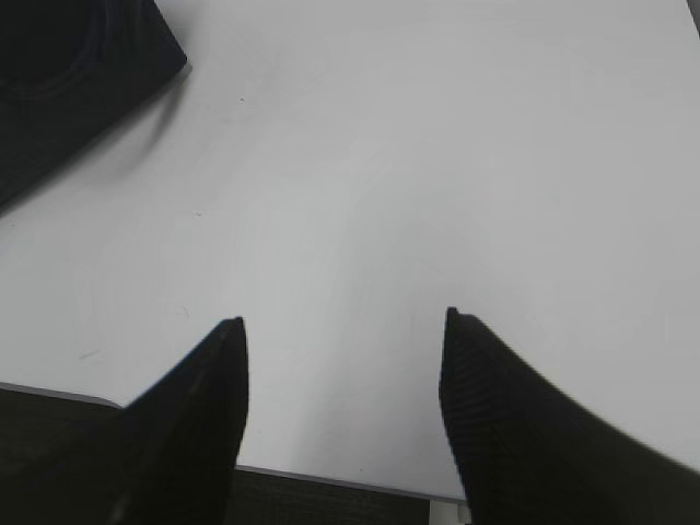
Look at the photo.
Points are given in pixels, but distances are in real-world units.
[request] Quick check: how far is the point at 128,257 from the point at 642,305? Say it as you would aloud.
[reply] Thirty-five centimetres
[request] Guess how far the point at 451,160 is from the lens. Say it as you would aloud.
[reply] Forty-four centimetres
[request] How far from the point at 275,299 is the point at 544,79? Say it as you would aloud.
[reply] Thirty-three centimetres
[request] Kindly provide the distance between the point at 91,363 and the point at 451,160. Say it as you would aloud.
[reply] Thirty centimetres
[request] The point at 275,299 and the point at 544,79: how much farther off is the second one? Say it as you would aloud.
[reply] Thirteen centimetres
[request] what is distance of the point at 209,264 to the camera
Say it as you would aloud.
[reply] Thirty-eight centimetres
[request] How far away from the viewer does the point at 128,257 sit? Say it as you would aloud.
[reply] Thirty-eight centimetres
